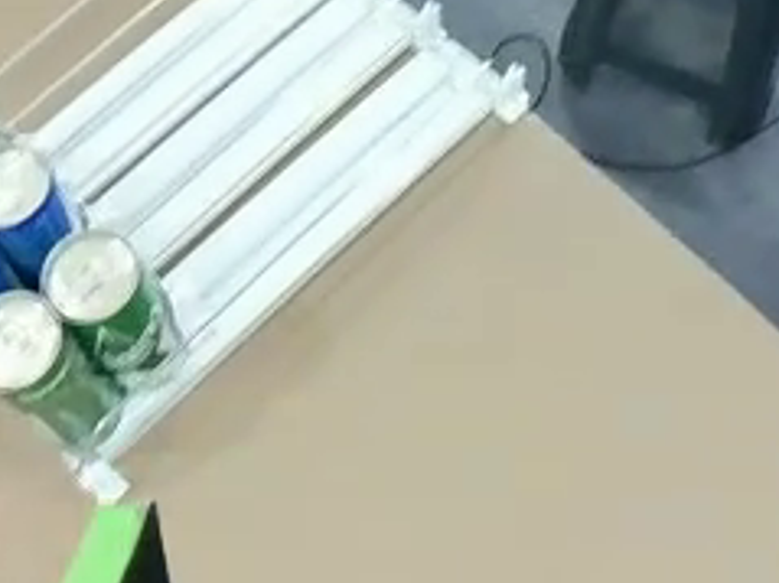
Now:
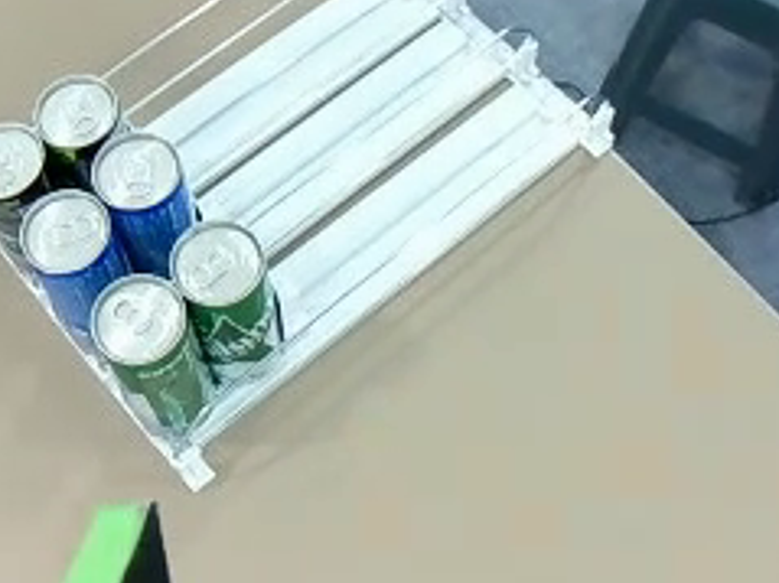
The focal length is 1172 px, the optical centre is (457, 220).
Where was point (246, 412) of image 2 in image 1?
[154, 420]
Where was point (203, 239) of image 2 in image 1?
[75, 251]
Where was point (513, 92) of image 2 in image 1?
[420, 60]
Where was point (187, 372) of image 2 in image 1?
[79, 388]
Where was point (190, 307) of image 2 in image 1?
[67, 324]
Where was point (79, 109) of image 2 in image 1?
out of view
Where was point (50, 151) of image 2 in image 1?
out of view
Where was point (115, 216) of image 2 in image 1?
out of view
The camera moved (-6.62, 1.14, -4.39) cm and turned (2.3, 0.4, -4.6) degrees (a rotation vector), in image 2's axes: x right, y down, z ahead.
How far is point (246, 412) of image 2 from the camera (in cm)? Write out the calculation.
Same point in image 1: (154, 420)
Lens distortion: too large to triangulate
Depth by eye ~ 72.8 cm
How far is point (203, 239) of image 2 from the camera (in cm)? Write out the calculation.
Same point in image 1: (75, 251)
Lens distortion: too large to triangulate
Depth by eye ~ 62.9 cm
